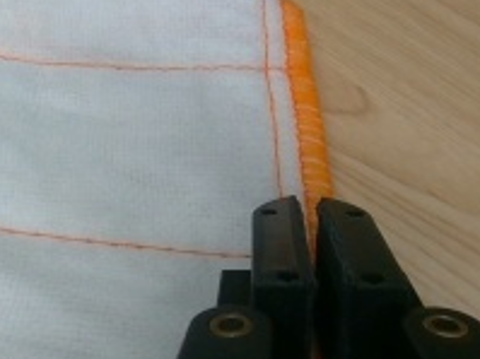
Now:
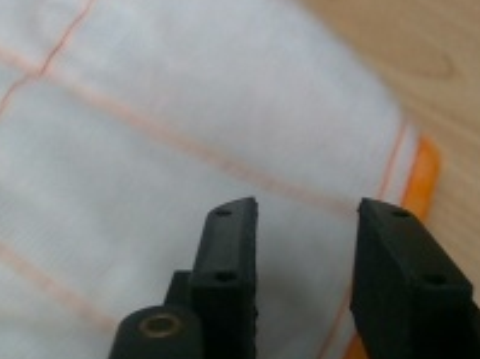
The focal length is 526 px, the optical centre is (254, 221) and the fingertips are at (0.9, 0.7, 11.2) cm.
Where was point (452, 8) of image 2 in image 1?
[370, 34]
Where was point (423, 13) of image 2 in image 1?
[338, 40]
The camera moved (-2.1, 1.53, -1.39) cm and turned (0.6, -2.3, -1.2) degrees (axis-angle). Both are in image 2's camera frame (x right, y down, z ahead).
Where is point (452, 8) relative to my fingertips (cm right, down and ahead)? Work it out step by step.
Same point in image 1: (370, 34)
Lens distortion: small
Corrected for the turn = (370, 34) rotated by (-0.6, 2.3, 1.2) degrees = (396, 41)
Disparity in x = 396 - 452 = -56 px
Pixels from centre = 396 - 254 = 142 px
Depth = (focal length * move right - pixels from centre * move ahead) / disparity = (526 * (-2.1) - 142 * (-1.39)) / (-56) = (-1104.6 - (-197.38)) / (-56) = -907.22 / (-56) = 16.2 cm
Right of the camera = (x - centre x) * depth / focal length = (452 - 254) * 16.2 / 526 = 6.1 cm
Down from the camera = (y - centre y) * depth / focal length = (8 - 221) * 16.2 / 526 = -6.6 cm
Offset = (right, down, depth) - fingertips = (6.1, -6.6, 16.2) - (0.9, 0.7, 11.2) = (5.2, -7.3, 5.0) cm
Would closing now pinch that exact spot? no
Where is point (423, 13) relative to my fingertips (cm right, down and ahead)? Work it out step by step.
Same point in image 1: (338, 40)
Lens distortion: small
Corrected for the turn = (338, 40) rotated by (-0.6, 2.3, 1.2) degrees = (363, 47)
Disparity in x = 363 - 423 = -60 px
Pixels from centre = 363 - 254 = 109 px
Depth = (focal length * move right - pixels from centre * move ahead) / disparity = (526 * (-2.1) - 109 * (-1.39)) / (-60) = (-1104.6 - (-151.51)) / (-60) = -953.09 / (-60) = 15.9 cm
Right of the camera = (x - centre x) * depth / focal length = (423 - 254) * 15.9 / 526 = 5.1 cm
Down from the camera = (y - centre y) * depth / focal length = (13 - 221) * 15.9 / 526 = -6.3 cm
Offset = (right, down, depth) - fingertips = (5.1, -6.3, 15.9) - (0.9, 0.7, 11.2) = (4.2, -7.0, 4.7) cm
Would closing now pinch that exact spot? no
